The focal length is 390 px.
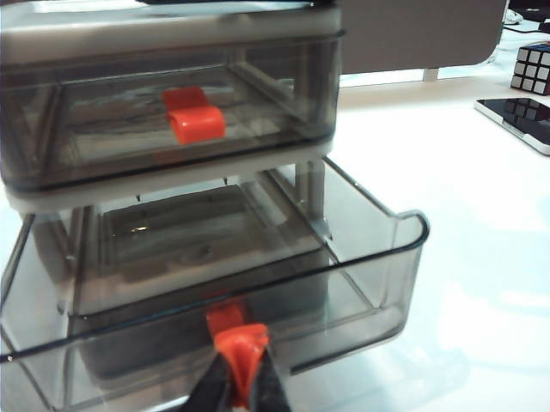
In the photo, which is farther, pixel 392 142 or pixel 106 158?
pixel 392 142

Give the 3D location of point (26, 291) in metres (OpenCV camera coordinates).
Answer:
(-0.103, 0.034, 0.158)

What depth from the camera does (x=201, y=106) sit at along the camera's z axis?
0.469 feet

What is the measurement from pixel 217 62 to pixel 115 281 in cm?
10.3

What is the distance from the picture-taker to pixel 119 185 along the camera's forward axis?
0.482 feet

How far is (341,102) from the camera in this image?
23.30 inches

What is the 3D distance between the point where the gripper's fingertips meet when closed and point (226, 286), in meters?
0.089

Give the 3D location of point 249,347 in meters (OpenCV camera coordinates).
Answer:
(-0.008, 0.033, 0.092)

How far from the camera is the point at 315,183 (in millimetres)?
187

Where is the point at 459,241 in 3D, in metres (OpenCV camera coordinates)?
(0.128, 0.025, 0.282)

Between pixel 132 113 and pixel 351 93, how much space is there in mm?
535

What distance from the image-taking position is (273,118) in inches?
6.14

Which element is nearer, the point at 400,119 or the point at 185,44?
the point at 185,44

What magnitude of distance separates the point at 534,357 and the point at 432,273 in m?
0.072

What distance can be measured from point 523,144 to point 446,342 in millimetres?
315

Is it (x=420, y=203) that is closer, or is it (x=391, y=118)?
(x=420, y=203)

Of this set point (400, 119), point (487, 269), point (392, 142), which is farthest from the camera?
point (400, 119)

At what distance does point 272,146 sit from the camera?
0.161 metres

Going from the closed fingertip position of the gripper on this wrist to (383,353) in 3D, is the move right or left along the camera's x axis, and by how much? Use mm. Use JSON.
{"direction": "right", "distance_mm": 61}

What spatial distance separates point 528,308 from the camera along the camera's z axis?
0.738 feet

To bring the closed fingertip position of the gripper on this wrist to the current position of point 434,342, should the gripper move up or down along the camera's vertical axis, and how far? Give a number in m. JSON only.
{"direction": "down", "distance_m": 0.033}

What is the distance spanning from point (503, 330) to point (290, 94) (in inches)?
6.71

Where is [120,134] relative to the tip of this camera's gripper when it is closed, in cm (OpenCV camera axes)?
(-4.8, -6.4, 4.5)

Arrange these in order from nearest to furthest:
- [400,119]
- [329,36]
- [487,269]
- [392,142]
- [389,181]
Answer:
[329,36]
[487,269]
[389,181]
[392,142]
[400,119]

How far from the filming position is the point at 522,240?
11.05 inches

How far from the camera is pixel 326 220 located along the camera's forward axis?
0.205m

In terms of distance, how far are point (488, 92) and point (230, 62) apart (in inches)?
22.49
